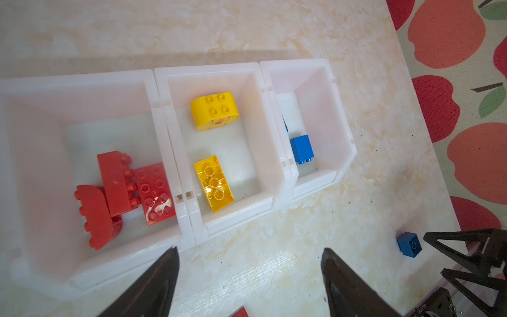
Which way should the wrist shift in the image, right or left, to go from hovering above the blue brick seen at 411,248 to hovering above the red lego seen at 150,175?
[A] left
[B] right

A

Viewing this photo on a small screen that starts at the top and scrolls down, which of the yellow brick seen at 208,168 or the blue brick seen at 411,248 comes into view last?
[A] the blue brick
[B] the yellow brick

A

To spot the red lego seen at 150,175 near the end of an edge-to-edge sweep of the photo, should the sweep begin at the left or right edge?
[A] left
[B] right

B

If objects are stored in an array ordered by image column, with index 0 at the left, which gets the last index: the blue brick seen at 411,248 or the yellow brick seen at 208,168?
[A] the blue brick
[B] the yellow brick

A

Suppose one were moved onto the camera's line of sight to the other, both keeping their distances. Which of the red lego seen at 150,175 or the blue brick seen at 411,248 would be blocked?
[A] the blue brick
[B] the red lego

A

Sorting objects by depth in ascending order, with depth measured from the camera, which comes first, the yellow brick seen at 208,168 or the blue brick seen at 411,248?
[A] the yellow brick
[B] the blue brick

A

